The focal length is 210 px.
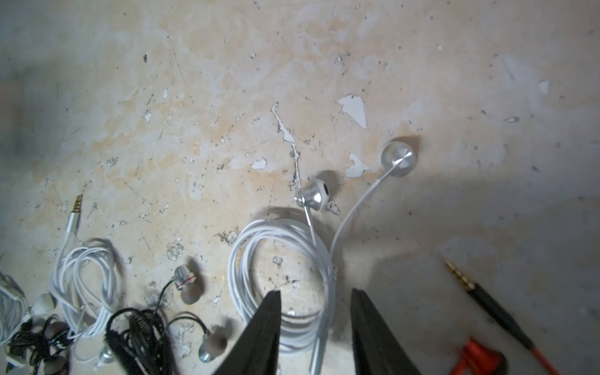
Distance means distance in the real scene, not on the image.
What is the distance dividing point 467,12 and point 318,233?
0.121 meters

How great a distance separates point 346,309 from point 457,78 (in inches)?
4.60

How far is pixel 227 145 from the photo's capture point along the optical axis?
13.8 centimetres

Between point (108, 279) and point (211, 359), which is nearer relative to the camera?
point (211, 359)

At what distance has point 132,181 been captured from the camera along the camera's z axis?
168mm

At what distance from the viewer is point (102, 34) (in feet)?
0.621

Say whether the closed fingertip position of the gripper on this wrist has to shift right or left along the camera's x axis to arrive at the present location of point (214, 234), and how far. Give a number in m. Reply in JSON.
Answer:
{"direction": "left", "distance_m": 0.064}

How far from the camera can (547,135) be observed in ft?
0.279

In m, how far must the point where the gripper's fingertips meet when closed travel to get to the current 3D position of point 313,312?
0.024

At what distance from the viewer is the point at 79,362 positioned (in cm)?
18.0

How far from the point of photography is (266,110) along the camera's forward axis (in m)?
0.129

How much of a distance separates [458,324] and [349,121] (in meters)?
0.101

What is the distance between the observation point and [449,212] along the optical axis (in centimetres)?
9.5

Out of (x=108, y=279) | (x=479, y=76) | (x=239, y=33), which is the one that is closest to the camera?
(x=479, y=76)

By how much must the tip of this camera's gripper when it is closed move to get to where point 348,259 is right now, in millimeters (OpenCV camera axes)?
(20, -14, 14)

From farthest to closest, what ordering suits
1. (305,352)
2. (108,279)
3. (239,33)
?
(108,279) → (239,33) → (305,352)

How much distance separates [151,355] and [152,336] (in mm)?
10

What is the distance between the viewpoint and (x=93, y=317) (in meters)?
0.178

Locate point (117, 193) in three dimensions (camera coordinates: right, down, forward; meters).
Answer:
(-0.160, 0.008, 0.174)

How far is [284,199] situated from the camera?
122mm

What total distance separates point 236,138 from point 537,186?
151 mm

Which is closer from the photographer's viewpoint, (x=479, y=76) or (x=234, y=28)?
(x=479, y=76)

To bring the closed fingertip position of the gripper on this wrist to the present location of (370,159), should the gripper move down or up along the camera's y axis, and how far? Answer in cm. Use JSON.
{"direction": "up", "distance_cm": 6.2}

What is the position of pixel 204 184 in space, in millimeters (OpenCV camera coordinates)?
(-72, 1, 143)

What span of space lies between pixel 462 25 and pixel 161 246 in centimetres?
22.0

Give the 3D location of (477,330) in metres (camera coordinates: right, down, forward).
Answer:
(0.072, 0.059, 0.090)

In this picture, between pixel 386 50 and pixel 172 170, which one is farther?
pixel 172 170
